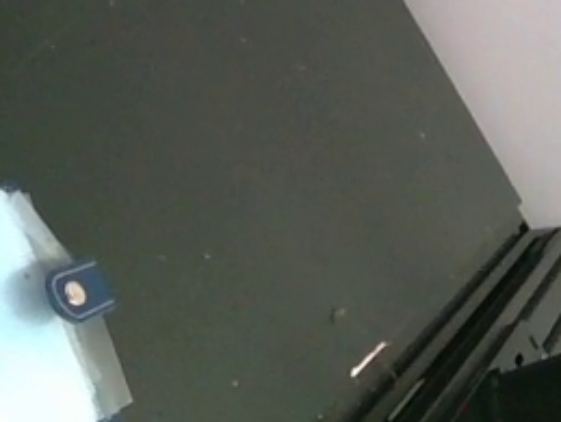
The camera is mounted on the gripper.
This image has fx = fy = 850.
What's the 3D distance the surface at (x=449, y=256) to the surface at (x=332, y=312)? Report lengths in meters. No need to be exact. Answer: 0.16 m
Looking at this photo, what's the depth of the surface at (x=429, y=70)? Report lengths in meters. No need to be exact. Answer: 0.72 m
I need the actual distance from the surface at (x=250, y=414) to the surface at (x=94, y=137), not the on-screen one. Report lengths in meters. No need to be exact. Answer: 0.14 m
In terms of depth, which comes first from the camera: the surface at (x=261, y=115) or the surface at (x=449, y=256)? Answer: The surface at (x=261, y=115)
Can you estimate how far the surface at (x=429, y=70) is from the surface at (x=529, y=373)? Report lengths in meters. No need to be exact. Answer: 0.30 m
